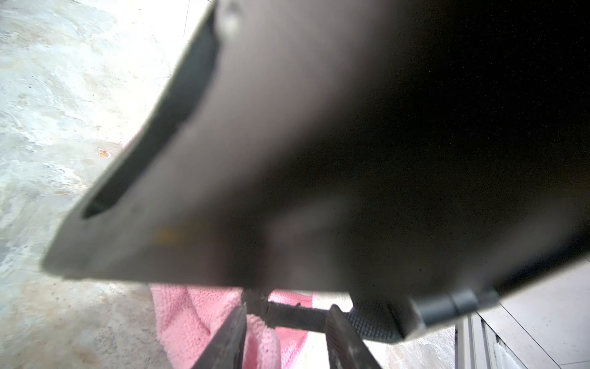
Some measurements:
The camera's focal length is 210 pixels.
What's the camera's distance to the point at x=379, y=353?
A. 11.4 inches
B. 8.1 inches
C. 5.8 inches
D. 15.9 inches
B.
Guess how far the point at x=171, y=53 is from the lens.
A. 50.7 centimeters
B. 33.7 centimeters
B.
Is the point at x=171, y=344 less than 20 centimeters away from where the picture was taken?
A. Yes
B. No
A.
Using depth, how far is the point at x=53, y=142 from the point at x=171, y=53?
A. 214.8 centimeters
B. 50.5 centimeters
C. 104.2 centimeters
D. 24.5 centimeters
D.
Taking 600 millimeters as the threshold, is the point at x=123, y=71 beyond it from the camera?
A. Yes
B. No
B.
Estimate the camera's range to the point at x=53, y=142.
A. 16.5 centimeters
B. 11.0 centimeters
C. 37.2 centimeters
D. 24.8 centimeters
A.
